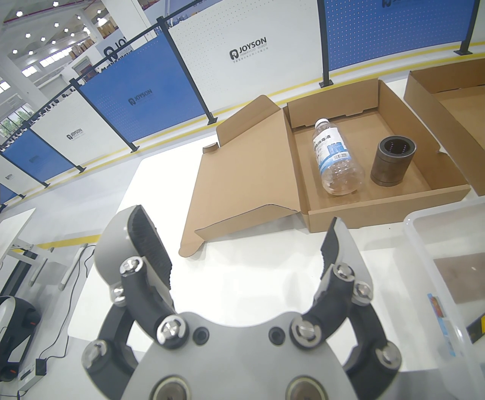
3 cm of clearance, enough for the dark metal cylinder? Answer yes or no.
No.
What does the dark metal cylinder measure lengthwise (centimetres)? Number only.
8.3
I'd like the distance from the camera to the plastic bottle. Use centimetres. Number only.
30.1
Q: distance between the dark metal cylinder seen at (391, 161) and the plastic bottle seen at (333, 160) (centimetres)? Number only.
8.3
